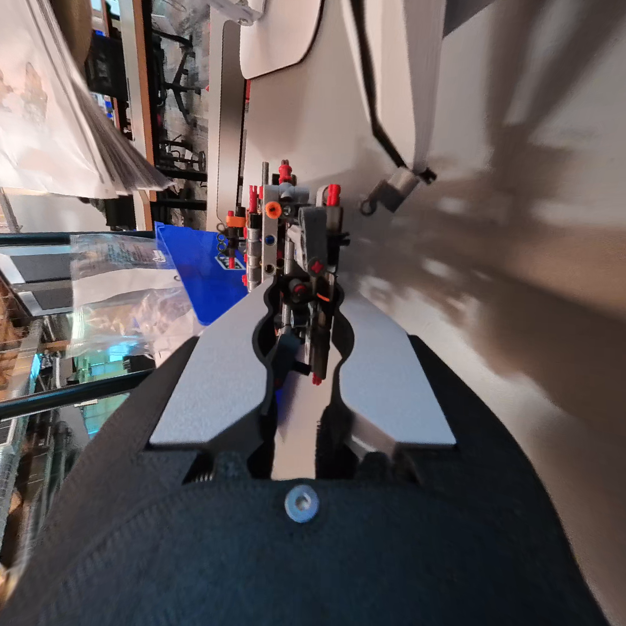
Question: What's the distance to the model at 289,263 from the camera position?
Answer: About 5.0in

Question: I'm trying to figure out if pixel 124,142 or pixel 593,264 is closer to the camera. Which?
Answer: Pixel 593,264

Question: What's the depth to pixel 602,163?
Answer: About 4.1in

